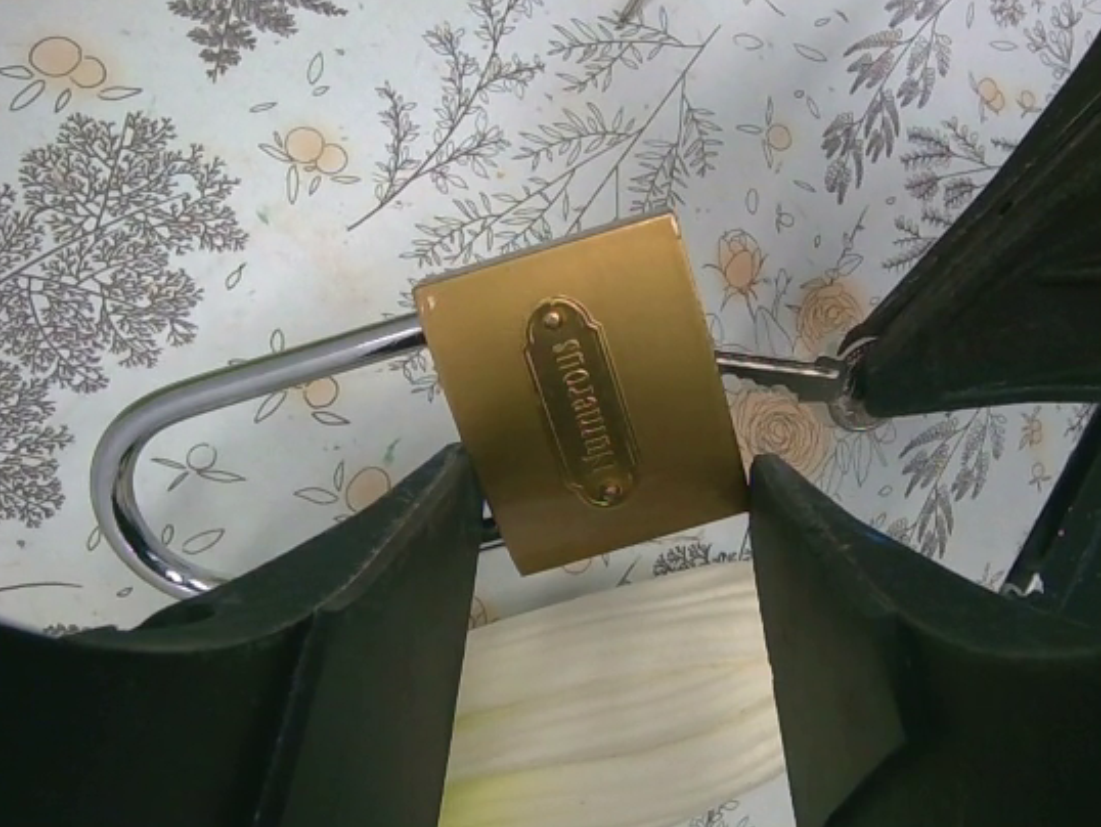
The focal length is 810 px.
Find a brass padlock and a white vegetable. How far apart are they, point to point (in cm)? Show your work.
Brass padlock: at (569, 344), depth ≈ 13.2 cm
White vegetable: at (621, 713), depth ≈ 19.2 cm
Difference across the image ≈ 8.7 cm
Depth difference = 19.2 - 13.2 = 6.0 cm
Total distance = sqrt(difference across the image^2 + depth difference^2) = sqrt(8.7^2 + 6.0^2) = 10.6 cm
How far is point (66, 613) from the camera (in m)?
0.19
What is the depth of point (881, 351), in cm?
14.4
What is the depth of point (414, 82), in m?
0.23
